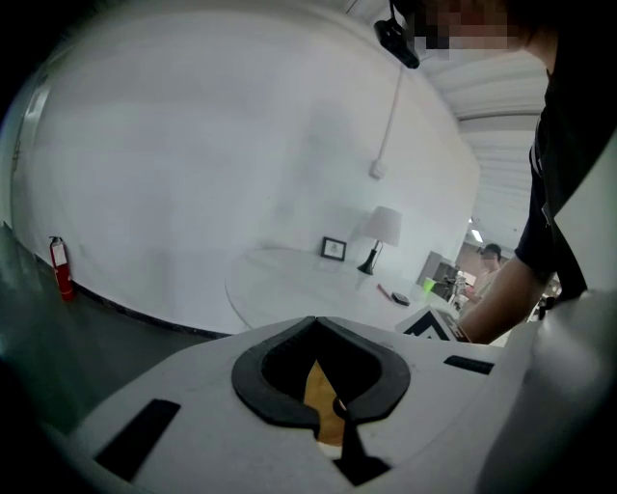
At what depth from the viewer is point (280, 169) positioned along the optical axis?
635 mm

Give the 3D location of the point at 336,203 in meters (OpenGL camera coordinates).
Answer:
(0.143, 0.236, -0.774)

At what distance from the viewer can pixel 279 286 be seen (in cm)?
39.8

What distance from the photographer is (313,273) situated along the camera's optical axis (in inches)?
22.11

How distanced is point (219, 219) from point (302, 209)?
0.41 meters

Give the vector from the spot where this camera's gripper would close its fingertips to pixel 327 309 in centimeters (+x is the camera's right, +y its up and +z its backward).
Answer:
(3.6, -11.3, -25.6)

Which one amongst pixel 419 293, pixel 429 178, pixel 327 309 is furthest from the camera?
pixel 429 178

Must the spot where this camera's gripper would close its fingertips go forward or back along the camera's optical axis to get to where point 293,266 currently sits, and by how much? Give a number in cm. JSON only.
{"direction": "forward", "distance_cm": 44.9}

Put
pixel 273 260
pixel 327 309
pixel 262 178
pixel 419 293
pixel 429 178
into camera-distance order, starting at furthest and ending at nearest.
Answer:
pixel 429 178 → pixel 419 293 → pixel 262 178 → pixel 273 260 → pixel 327 309

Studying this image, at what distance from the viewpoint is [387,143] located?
741 millimetres

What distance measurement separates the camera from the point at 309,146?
637mm

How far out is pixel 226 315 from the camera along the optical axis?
779 millimetres

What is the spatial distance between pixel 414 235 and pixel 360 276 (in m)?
0.74

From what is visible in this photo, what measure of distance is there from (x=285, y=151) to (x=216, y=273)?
0.71 metres

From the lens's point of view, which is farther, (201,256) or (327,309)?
(201,256)

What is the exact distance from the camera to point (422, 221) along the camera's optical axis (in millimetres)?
1048

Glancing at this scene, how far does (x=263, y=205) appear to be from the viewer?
26.24 inches

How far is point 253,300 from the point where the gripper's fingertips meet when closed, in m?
0.25

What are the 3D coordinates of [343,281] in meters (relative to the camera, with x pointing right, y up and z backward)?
(0.135, -0.144, -0.579)

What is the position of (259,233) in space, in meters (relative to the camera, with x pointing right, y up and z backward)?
(-0.252, 0.065, -0.700)

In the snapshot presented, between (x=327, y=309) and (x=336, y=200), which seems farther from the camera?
(x=336, y=200)

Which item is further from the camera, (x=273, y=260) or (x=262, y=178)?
(x=262, y=178)

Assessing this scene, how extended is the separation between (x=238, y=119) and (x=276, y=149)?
0.757ft

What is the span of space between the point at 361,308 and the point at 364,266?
41.0cm

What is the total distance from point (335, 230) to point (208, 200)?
26.48 inches

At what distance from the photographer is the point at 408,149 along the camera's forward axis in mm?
796

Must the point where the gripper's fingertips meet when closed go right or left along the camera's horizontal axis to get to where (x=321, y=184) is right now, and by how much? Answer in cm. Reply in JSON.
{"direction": "right", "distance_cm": 4.8}
